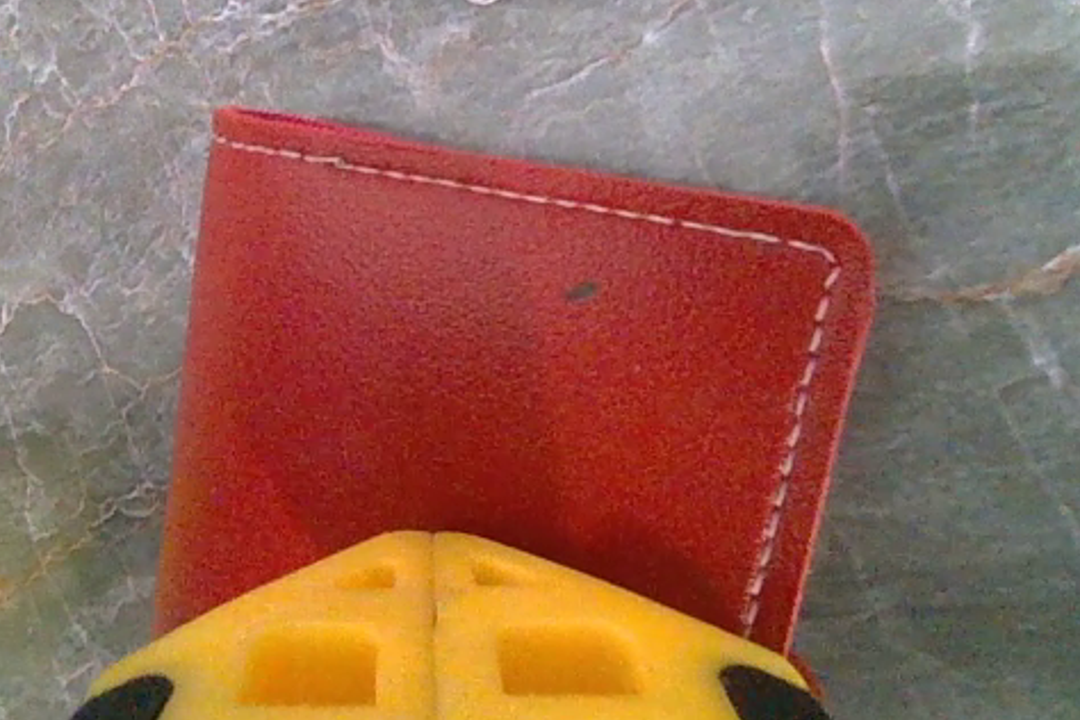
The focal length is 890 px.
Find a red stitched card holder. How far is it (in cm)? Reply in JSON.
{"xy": [582, 367], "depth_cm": 9.5}
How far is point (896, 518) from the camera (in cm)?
8.8
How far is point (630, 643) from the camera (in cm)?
6.9
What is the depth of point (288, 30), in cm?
11.8
